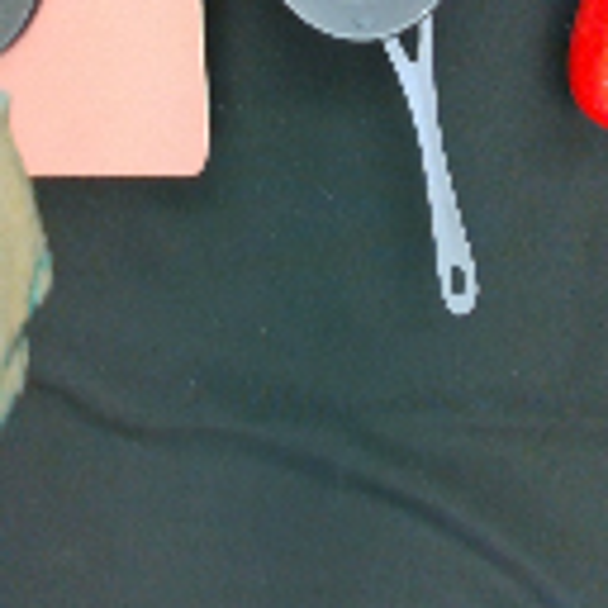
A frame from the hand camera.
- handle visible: true
